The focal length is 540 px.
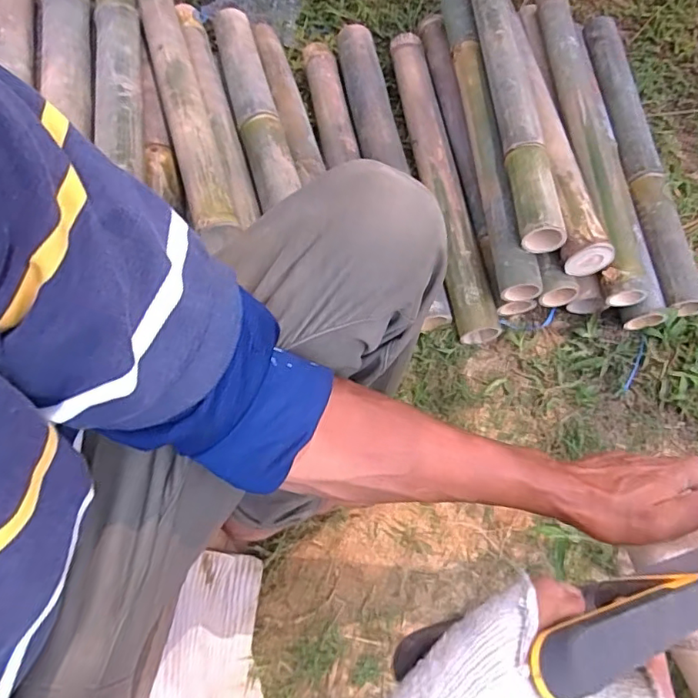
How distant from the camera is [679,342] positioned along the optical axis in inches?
29.02

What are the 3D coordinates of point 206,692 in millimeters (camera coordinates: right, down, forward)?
(-138, 345, 619)

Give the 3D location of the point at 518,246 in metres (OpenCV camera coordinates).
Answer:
(0.237, -0.144, 0.716)

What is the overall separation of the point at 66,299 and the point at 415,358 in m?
0.612

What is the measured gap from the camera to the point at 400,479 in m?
0.386

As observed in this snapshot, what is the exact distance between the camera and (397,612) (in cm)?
66.3

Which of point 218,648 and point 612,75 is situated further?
point 612,75

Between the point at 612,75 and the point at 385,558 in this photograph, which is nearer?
the point at 385,558

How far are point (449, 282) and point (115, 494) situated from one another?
0.544 m

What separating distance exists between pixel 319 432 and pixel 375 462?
46mm

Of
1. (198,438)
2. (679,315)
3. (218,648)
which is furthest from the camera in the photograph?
(679,315)

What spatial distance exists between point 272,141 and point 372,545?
58.6cm

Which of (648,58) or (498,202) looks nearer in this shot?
(498,202)

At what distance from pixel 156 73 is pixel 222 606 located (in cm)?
75.3

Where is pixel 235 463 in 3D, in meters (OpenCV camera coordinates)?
(-0.065, 0.066, 0.349)

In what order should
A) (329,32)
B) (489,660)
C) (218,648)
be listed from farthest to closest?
(329,32) → (218,648) → (489,660)

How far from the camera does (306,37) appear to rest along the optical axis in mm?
1088

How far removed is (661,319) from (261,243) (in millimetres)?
625

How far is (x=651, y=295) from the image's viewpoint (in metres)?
0.709

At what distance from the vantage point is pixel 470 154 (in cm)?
84.0

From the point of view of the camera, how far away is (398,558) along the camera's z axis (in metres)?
0.688

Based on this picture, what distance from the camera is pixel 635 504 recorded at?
1.338 ft

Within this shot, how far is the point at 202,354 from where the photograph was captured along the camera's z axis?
286 millimetres
